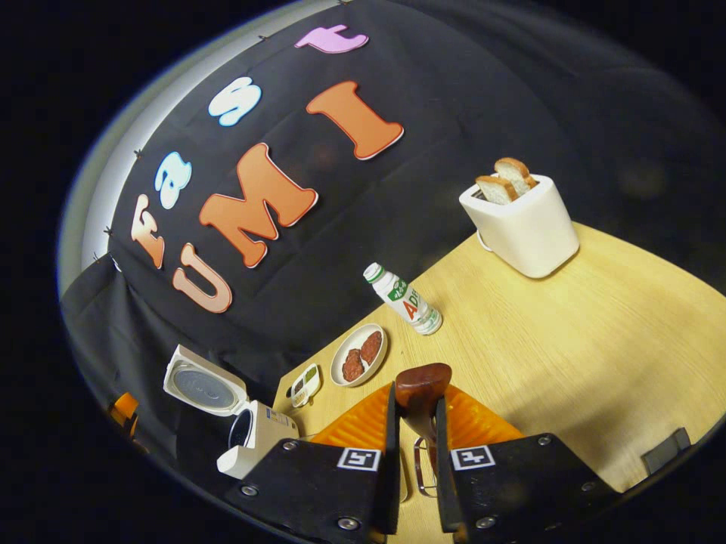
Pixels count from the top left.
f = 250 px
Input: Less than 0.2 meters from the camera: is that where the smooth wooden spoon seen at 422,384 is? Answer in JSON.
Output: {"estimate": true}
Input: Let me know whether the spot at pixel 476,267 is farther from the camera than 0.94 meters. Answer in JSON.
Output: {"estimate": false}
Input: Is it the spot at pixel 411,211 or the spot at pixel 349,455 that's closer to the camera? Answer in JSON.
Output: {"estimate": "spot at pixel 349,455"}
Input: I want to know how far the spot at pixel 544,319 is from the camera. [metres] Answer in JSON.
Output: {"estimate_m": 0.286}
Input: In terms of distance to the camera, which is greater: the spot at pixel 352,371 or the spot at pixel 358,254? Answer in JSON.
Output: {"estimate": "spot at pixel 358,254"}
Input: How long would a straight line from the smooth wooden spoon seen at 422,384 to the spot at pixel 349,455 be? [metres] Answer in JSON.
Output: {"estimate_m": 0.057}
Input: Say the depth of the spot at pixel 612,332. [metres] Answer in JSON.
Output: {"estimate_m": 0.171}
